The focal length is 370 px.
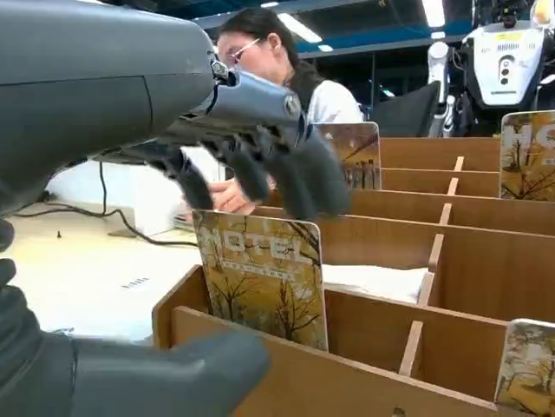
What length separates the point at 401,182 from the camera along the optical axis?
0.202 m

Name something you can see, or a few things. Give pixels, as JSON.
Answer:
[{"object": "card", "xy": [263, 277]}]

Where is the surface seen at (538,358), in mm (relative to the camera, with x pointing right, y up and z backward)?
(54, -31, -77)

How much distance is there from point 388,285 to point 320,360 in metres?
0.047

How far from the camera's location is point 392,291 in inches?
5.58

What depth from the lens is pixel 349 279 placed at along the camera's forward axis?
0.514 ft

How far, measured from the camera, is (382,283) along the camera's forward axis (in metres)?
0.148

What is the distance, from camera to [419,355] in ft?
0.378

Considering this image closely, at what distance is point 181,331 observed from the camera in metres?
0.152

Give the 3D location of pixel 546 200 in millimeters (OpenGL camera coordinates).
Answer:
(115, 3, -160)

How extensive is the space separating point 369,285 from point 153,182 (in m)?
0.480

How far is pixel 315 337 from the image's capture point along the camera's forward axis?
0.133 meters

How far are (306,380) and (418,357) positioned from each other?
0.036 meters

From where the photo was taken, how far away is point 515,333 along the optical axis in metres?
0.075
